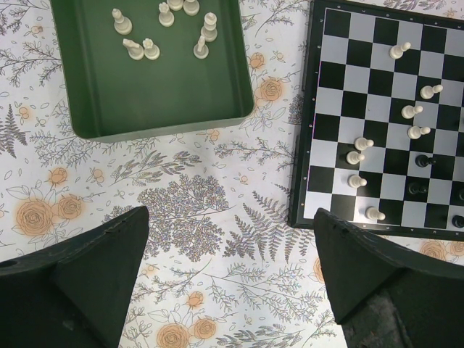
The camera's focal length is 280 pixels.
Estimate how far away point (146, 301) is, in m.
0.34
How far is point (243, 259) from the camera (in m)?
0.35
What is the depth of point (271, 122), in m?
0.35
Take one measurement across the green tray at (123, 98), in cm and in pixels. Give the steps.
Actual span ≈ 18.8 cm
Edge pixels: (64, 73), (244, 49)
Span in the image = √((244 - 64)² + (73 - 49)²) = 182 px
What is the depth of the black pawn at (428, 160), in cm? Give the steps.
Actual span ≈ 2.5 cm
Edge pixels: (415, 160), (436, 160)
Span in the image = 436 - 415 = 21 px
Distance = focal length · actual span / span in the image = 280 · 2.5 / 21 = 33.3 cm
